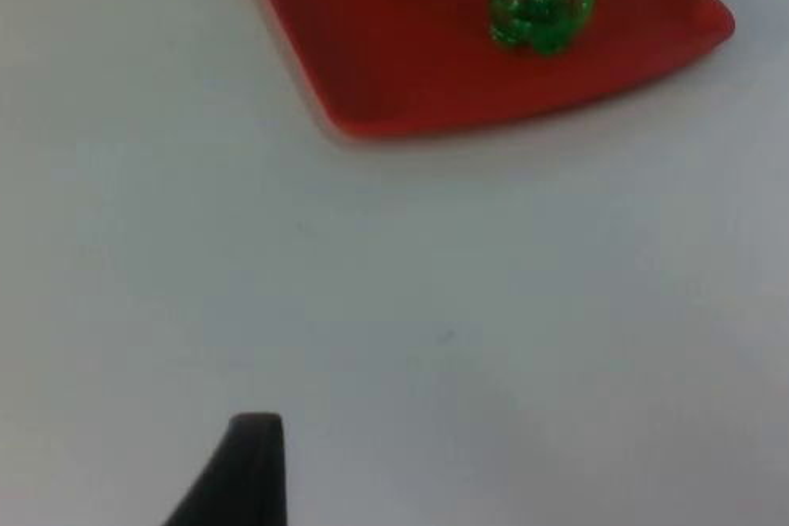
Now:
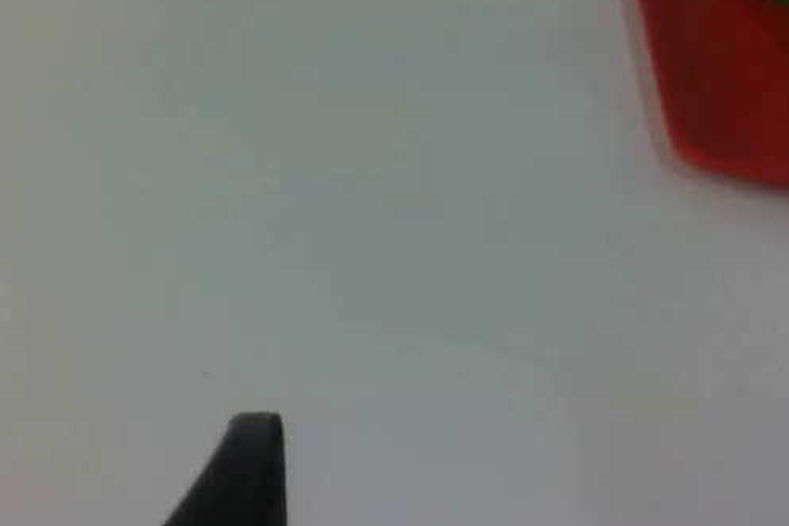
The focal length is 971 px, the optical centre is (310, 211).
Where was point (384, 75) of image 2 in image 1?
[40, 124]
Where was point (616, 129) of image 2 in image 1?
[277, 118]
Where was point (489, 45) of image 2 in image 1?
[138, 67]
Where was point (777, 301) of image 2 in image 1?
[454, 236]
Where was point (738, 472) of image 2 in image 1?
[461, 405]
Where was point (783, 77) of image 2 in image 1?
[409, 31]
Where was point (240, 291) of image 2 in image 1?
out of view
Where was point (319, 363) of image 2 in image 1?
[45, 441]
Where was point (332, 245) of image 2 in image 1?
[28, 314]
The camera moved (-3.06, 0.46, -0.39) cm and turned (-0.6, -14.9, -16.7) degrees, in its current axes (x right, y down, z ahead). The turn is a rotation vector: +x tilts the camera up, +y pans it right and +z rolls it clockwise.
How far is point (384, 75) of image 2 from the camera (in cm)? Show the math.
Match in image 1: (40, 124)
Lens distortion: small
With the camera's turn undone = (40, 124) rotated by (0.6, 14.9, 16.7) degrees = (332, 81)
Disparity in x = 332 - 384 = -52 px
Pixels from centre = 332 - 310 = 22 px
Depth = (focal length * move right - pixels from centre * move ahead) / disparity = (971 * (-3.06) - 22 * (-0.39)) / (-52) = (-2971.26 - (-8.58)) / (-52) = -2962.68 / (-52) = 57.0 cm
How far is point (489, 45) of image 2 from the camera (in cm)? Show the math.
Match in image 1: (138, 67)
Lens distortion: small
With the camera's turn undone = (138, 67) rotated by (0.6, 14.9, 16.7) degrees = (439, 51)
Disparity in x = 439 - 489 = -50 px
Pixels from centre = 439 - 310 = 129 px
Depth = (focal length * move right - pixels from centre * move ahead) / disparity = (971 * (-3.06) - 129 * (-0.39)) / (-50) = (-2971.26 - (-50.31)) / (-50) = -2920.95 / (-50) = 58.4 cm
